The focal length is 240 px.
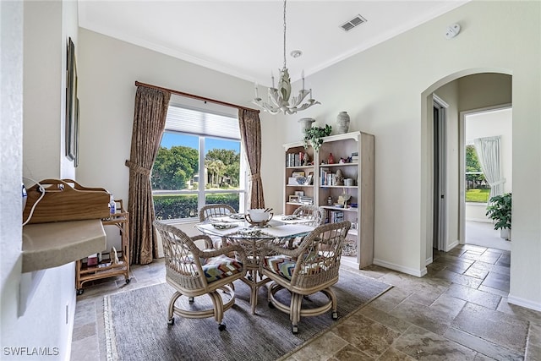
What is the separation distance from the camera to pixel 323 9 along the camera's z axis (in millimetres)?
2936

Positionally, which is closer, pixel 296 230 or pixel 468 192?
pixel 296 230

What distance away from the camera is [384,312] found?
2.33 metres

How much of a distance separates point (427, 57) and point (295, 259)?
300 centimetres

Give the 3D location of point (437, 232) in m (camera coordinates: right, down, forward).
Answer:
(2.93, 0.92, 4.27)

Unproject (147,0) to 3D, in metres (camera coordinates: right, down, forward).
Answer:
(-1.42, -2.07, 2.80)

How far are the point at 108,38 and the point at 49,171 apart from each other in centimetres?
317

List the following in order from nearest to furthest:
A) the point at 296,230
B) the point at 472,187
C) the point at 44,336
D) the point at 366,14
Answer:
1. the point at 44,336
2. the point at 296,230
3. the point at 366,14
4. the point at 472,187

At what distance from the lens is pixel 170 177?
4.00m

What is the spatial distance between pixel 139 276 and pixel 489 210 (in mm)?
6144

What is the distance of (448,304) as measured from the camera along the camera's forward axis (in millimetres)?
2455

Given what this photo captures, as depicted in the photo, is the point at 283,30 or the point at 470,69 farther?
the point at 283,30

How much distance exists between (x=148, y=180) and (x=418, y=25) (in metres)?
4.25

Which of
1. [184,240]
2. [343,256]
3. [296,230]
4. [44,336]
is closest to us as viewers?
[44,336]

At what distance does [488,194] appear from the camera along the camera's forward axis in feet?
22.5

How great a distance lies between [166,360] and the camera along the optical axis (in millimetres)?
1705

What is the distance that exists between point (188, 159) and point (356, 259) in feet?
10.2

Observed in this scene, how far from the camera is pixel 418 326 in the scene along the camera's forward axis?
210 centimetres

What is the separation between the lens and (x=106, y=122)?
11.1 ft

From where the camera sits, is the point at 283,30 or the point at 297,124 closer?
the point at 283,30

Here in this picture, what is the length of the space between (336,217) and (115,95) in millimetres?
3741

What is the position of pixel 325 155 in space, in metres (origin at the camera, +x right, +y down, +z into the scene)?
(0.95, -0.44, 4.18)

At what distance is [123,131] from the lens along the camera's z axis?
3.51m
